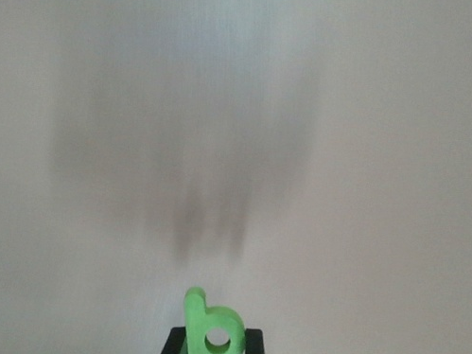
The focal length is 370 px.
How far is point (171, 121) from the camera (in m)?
0.196
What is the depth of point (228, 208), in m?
0.209
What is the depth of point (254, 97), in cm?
19.9
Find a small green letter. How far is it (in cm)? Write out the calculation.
Location: (203, 318)
Opposite edges: (185, 326), (243, 326)
Apparent size = 243 − 185 = 58 px
Real size ≈ 2.3 cm
Depth = focal length × real size / apparent size = 370 × 2.3 / 58 = 14.7 cm
